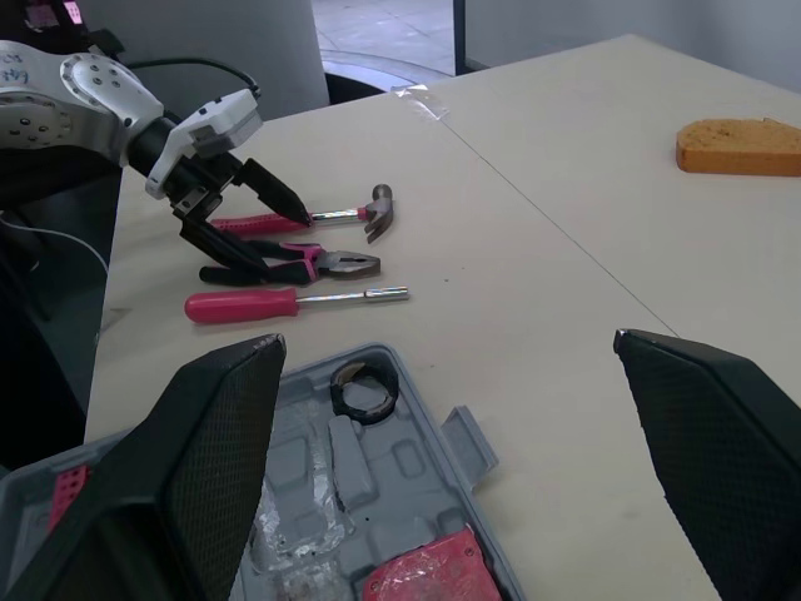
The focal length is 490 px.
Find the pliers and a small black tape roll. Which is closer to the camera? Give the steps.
Pliers: pixel (309, 262), depth ~ 41.3 cm
Small black tape roll: pixel (357, 369), depth ~ 32.7 cm
Depths: 32.7 < 41.3
Closer to the camera: small black tape roll
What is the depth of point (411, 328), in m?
0.378
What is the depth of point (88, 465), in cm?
29.2
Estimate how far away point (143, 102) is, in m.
0.362
